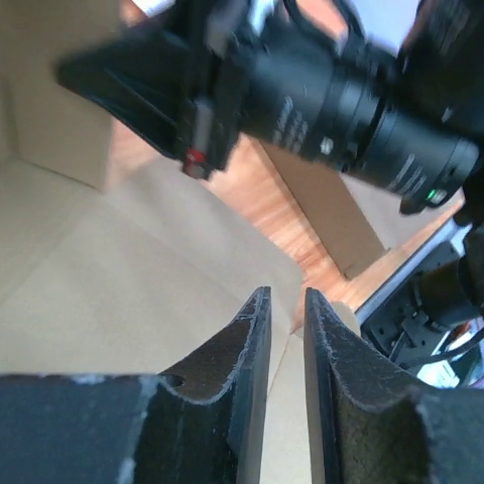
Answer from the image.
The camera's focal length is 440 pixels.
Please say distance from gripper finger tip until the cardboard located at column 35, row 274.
194 mm
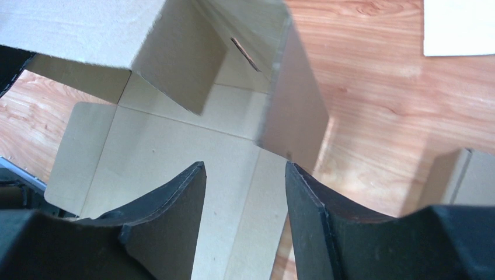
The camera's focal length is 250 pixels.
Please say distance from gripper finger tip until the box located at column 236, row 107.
177 mm
